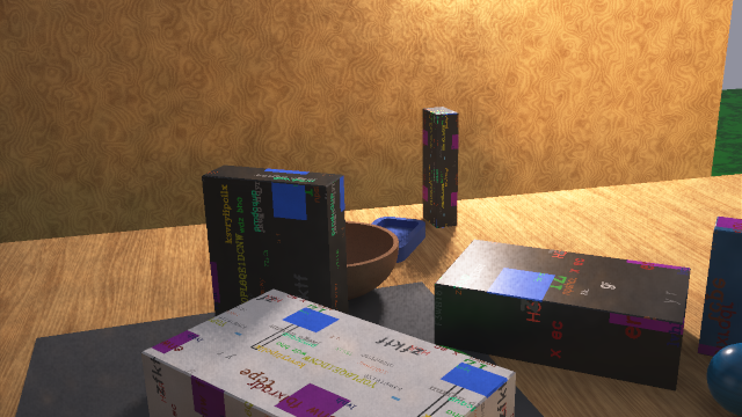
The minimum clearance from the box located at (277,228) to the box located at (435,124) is 10.2 inches.
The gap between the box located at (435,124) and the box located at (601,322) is 6.2 inches.
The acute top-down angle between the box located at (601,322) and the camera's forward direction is 65 degrees.
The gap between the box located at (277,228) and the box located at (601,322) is 2.4 inches.
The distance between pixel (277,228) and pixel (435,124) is 11.5 inches.
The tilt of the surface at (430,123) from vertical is 0 degrees.
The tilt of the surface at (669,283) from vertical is 90 degrees.
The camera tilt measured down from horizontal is 18 degrees.
